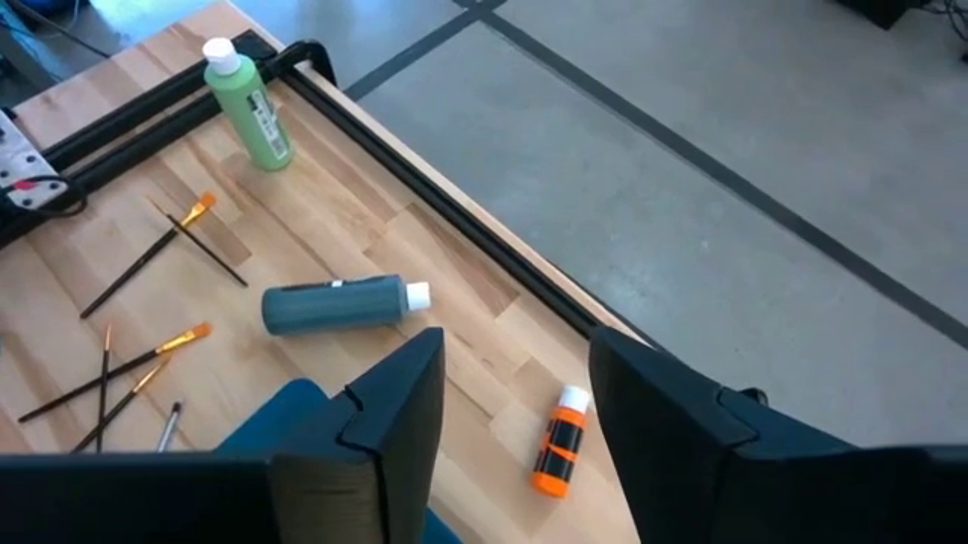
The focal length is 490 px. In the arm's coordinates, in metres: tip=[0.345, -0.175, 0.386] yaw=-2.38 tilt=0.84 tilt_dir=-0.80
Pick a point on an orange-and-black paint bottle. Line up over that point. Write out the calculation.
Orange-and-black paint bottle: at (566, 425)
Where the gripper would land: (498, 482)
Offset right in the image ≈ 0.063 m
Offset up in the image ≈ 0.047 m
Image right, in the arm's axes = (cos(yaw), sin(yaw)) = (cos(-2.38), sin(-2.38)) = (-0.724, -0.690)
Image up, in the arm's axes = (-sin(yaw), cos(yaw)) = (0.690, -0.724)
Move = offset right × image right + offset up × image up = 0.063 × (-0.724, -0.690) + 0.047 × (0.690, -0.724) = (-0.013, -0.077) m
New position = tip + move = (0.345, -0.175) + (-0.013, -0.077) = (0.332, -0.252) m
Length of the move = √((-0.013)² + (-0.077)²) = 0.078 m
Lined up to begin with (within 0.02 m)? 0.078 ≥ 0.02, so no
